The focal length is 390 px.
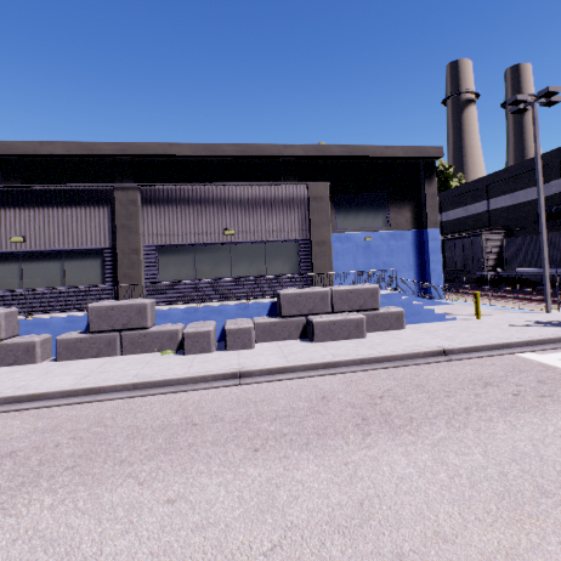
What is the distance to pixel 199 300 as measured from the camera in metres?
15.4

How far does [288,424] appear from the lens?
7.47 metres

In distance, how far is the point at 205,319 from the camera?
15.3 meters

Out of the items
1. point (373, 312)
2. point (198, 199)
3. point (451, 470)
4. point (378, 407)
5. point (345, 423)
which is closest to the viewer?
point (451, 470)

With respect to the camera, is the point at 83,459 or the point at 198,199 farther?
the point at 198,199

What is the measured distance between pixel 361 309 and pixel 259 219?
5984mm

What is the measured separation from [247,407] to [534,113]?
17.9 meters

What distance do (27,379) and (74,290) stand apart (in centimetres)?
411

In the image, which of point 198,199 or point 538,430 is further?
point 198,199

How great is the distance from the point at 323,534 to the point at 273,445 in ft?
7.79

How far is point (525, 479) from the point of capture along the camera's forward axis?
4.95 m

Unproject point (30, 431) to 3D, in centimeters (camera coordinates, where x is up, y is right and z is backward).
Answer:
(-293, -483, -832)

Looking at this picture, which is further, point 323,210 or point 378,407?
point 323,210

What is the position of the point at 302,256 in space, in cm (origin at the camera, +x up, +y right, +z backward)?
(110, 109, -1739)

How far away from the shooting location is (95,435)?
7.82 metres

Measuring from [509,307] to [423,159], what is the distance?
1182cm

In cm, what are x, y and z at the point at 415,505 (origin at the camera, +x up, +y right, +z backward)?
(-268, 164, -467)

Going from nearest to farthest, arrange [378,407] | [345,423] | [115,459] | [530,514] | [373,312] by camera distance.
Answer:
[530,514], [115,459], [345,423], [378,407], [373,312]

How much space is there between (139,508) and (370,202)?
24107mm

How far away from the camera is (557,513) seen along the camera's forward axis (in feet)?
13.9

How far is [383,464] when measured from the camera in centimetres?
569

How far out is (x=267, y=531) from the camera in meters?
4.53

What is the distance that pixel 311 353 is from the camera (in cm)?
1206
